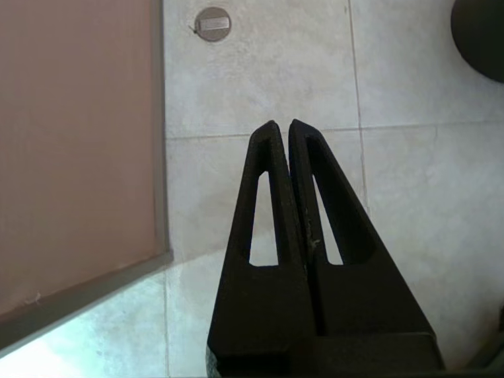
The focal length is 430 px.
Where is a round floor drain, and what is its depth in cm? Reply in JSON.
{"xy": [213, 24], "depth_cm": 69.9}
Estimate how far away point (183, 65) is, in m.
0.694
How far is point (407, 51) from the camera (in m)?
0.670
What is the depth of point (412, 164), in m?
0.642
